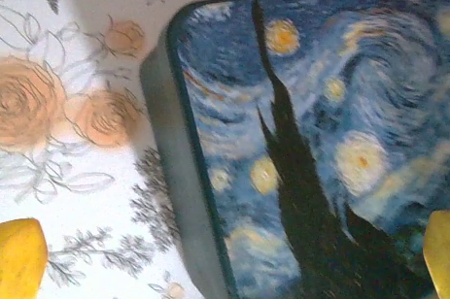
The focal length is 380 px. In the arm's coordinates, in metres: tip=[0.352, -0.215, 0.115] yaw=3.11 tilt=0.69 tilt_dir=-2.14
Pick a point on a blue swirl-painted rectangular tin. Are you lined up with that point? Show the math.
Blue swirl-painted rectangular tin: pixel (361, 115)
Going straight down, the gripper lands at: (202, 217)
Error right in the image ≈ 0.062 m
Error up in the image ≈ 0.033 m
Image right, in the arm's axes = (cos(yaw), sin(yaw)) = (cos(3.11), sin(3.11)) = (-1.000, 0.032)
Image up, in the arm's axes = (-sin(yaw), cos(yaw)) = (-0.032, -1.000)
Move = error right × image right + error up × image up = 0.062 × (-1.000, 0.032) + 0.033 × (-0.032, -1.000) = (-0.063, -0.031) m
Goal = tip + move = (0.352, -0.215) + (-0.063, -0.031) = (0.289, -0.246) m
Length of the move = √((-0.063)² + (-0.031)²) = 0.070 m
Lined up (within 0.02 m)? 0.070 ≥ 0.02, so no
